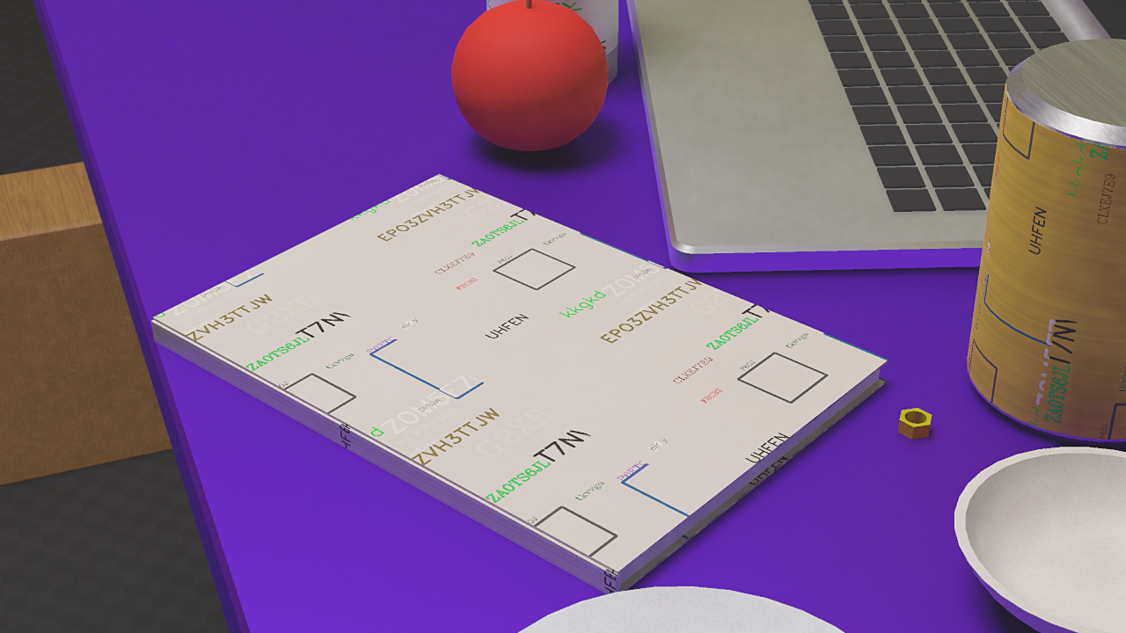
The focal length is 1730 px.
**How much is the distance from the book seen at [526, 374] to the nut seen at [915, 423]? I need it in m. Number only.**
0.127

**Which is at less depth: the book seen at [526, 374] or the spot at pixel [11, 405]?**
book seen at [526, 374]

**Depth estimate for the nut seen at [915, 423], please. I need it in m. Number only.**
0.557

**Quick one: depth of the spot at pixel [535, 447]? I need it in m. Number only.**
0.533

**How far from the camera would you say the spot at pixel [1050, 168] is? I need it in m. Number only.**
0.506

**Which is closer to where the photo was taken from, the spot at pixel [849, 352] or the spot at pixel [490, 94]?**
spot at pixel [849, 352]

